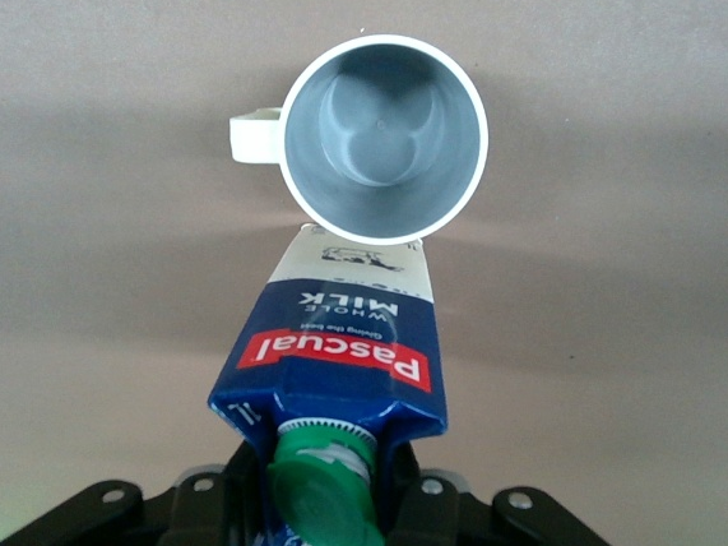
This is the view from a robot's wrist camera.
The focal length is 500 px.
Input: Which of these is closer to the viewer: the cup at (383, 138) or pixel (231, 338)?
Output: the cup at (383, 138)
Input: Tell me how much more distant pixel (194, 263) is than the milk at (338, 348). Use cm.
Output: 16.7 cm
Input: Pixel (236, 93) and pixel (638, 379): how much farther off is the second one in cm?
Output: 5.9 cm
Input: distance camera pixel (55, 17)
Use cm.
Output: 26.7 cm
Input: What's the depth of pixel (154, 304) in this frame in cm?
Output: 33.1 cm
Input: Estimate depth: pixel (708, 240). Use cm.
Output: 30.0 cm
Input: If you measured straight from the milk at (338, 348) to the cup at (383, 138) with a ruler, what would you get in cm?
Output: 16.6 cm
